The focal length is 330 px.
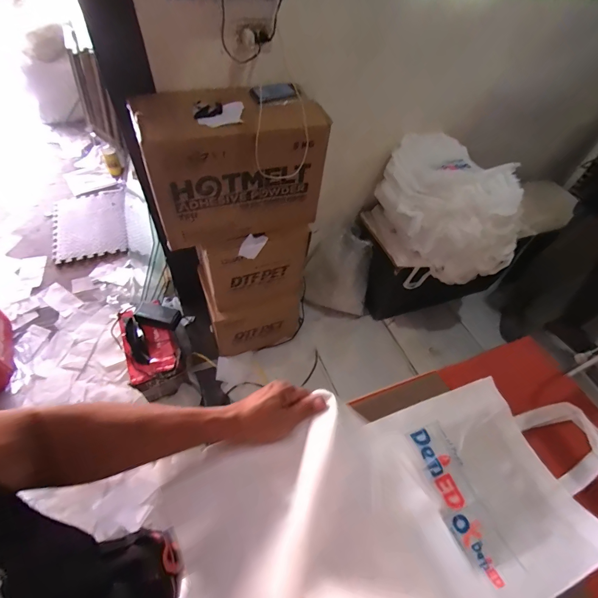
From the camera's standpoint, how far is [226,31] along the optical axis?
90.7 centimetres

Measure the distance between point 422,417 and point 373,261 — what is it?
39.93 inches

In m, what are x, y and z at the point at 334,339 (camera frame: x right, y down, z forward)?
(0.179, 0.203, 1.665)

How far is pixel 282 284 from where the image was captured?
1382 mm

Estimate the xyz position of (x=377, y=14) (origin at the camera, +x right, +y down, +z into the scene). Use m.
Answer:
(0.261, -0.944, 1.103)

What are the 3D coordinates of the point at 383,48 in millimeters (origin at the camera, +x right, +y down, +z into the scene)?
(304, -901, 1197)

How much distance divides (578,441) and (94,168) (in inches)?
113.96

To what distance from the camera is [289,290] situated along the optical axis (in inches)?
56.13

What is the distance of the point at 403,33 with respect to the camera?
1.191 metres

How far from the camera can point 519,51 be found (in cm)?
149.1

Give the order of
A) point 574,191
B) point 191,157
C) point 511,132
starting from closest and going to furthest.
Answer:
1. point 191,157
2. point 511,132
3. point 574,191

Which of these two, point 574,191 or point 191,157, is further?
point 574,191

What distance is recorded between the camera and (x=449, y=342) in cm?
171.9

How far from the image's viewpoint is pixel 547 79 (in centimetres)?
163.1

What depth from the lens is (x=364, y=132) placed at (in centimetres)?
139.7

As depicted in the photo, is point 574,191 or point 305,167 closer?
point 305,167

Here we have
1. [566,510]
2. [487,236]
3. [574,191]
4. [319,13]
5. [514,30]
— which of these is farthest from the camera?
[574,191]

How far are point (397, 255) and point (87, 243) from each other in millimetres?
1766

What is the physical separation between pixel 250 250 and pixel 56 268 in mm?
1366

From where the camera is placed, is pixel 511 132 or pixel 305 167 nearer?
pixel 305 167

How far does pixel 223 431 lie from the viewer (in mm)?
434

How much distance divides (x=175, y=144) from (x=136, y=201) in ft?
5.653

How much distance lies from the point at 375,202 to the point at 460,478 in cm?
138.2
